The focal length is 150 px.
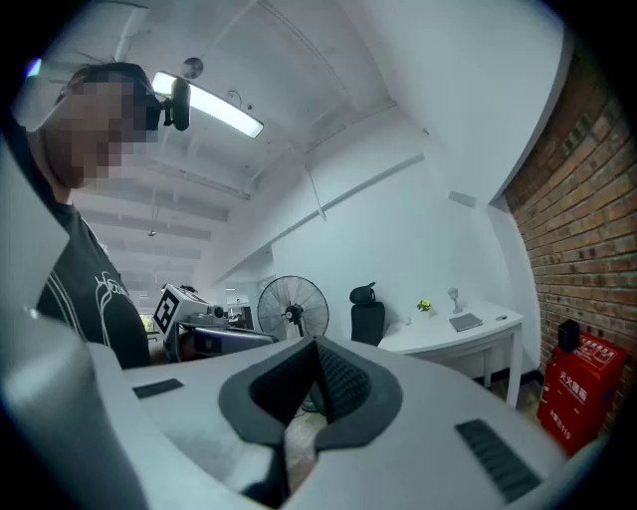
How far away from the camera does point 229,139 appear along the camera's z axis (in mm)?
1686

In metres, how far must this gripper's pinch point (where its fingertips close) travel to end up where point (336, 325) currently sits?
1.55

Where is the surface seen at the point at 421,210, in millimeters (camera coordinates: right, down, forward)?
(894, -411, 1134)

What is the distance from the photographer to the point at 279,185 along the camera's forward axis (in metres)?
2.27

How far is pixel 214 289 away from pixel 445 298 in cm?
480.3

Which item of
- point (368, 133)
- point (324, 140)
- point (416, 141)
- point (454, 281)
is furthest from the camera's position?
point (324, 140)

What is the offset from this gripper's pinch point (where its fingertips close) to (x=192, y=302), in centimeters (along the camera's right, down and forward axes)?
(-16.4, 0.7, 5.7)

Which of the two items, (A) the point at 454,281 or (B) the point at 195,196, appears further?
(B) the point at 195,196

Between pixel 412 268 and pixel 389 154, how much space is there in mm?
1158

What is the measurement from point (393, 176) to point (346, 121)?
1110mm

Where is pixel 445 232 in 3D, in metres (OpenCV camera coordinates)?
(1.033, -0.206, 1.009)

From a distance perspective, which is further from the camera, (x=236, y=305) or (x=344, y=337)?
(x=236, y=305)

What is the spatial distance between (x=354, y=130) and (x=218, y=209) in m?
3.40

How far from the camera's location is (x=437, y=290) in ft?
3.31

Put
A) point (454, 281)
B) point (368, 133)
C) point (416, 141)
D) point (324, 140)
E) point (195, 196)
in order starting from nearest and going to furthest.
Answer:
point (454, 281)
point (416, 141)
point (368, 133)
point (324, 140)
point (195, 196)

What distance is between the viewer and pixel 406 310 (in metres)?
1.13

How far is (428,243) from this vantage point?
1088 mm

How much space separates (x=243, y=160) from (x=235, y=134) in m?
0.52

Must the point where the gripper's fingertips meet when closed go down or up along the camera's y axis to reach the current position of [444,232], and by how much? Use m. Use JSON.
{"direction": "up", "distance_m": 0.259}

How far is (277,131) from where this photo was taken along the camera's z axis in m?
1.74

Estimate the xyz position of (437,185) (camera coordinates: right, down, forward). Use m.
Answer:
(1.047, -0.637, 1.053)

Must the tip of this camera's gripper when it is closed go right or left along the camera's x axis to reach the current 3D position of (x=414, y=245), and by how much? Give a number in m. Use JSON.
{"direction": "right", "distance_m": 0.821}

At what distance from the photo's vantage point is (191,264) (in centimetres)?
419.7

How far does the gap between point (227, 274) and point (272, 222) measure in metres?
1.92

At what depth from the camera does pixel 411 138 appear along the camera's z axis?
1146mm

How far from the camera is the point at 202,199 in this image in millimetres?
2695

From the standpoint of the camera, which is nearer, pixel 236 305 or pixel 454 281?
pixel 454 281
